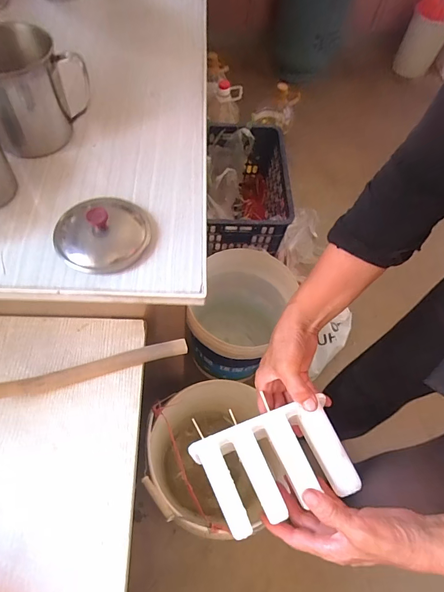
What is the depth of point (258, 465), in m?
0.36
